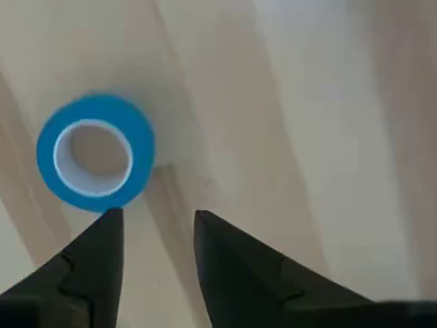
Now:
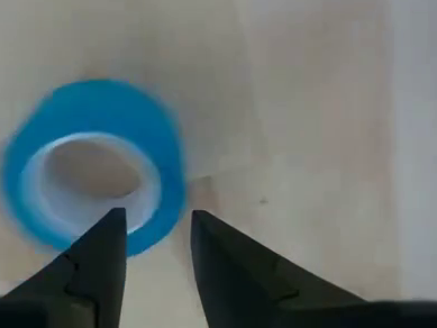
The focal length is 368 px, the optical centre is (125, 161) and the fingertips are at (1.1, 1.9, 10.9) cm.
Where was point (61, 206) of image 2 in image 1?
[70, 174]
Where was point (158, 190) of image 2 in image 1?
[132, 165]
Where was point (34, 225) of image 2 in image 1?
[53, 184]
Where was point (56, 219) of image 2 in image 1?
[67, 183]
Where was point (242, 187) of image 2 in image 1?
[194, 171]
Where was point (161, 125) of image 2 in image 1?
[141, 125]
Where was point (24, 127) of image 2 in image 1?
[51, 117]
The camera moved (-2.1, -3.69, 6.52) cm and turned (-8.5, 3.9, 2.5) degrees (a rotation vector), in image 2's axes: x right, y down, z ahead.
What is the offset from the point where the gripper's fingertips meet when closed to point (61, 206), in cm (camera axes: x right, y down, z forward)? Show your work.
Match in image 1: (70, 174)
Lens distortion: small
Corrected for the turn = (70, 174) rotated by (8.5, -3.9, -2.5) degrees = (43, 122)
Disparity in y = 122 - 206 = -84 px
Pixels from centre = 122 - 161 = -39 px
Depth = (focal length × move down - pixels from centre × move ahead) / disparity = (368 × (-3.69) - (-39) × 6.52) / (-84) = (-1357.92 - (-254.28)) / (-84) = -1103.64 / (-84) = 13.1 cm
Right of the camera = (x - centre x) × depth / focal length = (61 - 125) × 13.1 / 368 = -2.3 cm
Down from the camera = (y - centre y) × depth / focal length = (206 - 161) × 13.1 / 368 = 1.6 cm
From the fingertips = (right, down, depth) - fingertips = (-2.3, 1.6, 13.1) - (1.1, 1.9, 10.9) = (-3.4, -0.3, 2.2) cm
Between the fingers? no
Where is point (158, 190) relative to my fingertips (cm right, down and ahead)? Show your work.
Match in image 1: (132, 165)
Lens distortion: small
Corrected for the turn = (132, 165) rotated by (8.5, -3.9, -2.5) degrees = (106, 110)
Disparity in y = 110 - 190 = -80 px
Pixels from centre = 110 - 161 = -51 px
Depth = (focal length × move down - pixels from centre × move ahead) / disparity = (368 × (-3.69) - (-51) × 6.52) / (-80) = (-1357.92 - (-332.52)) / (-80) = -1025.4 / (-80) = 12.8 cm
Right of the camera = (x - centre x) × depth / focal length = (158 - 125) × 12.8 / 368 = 1.1 cm
Down from the camera = (y - centre y) × depth / focal length = (190 - 161) × 12.8 / 368 = 1.0 cm
From the fingertips = (right, down, depth) - fingertips = (1.1, 1.0, 12.8) - (1.1, 1.9, 10.9) = (0.0, -0.9, 1.9) cm
Between the fingers? no
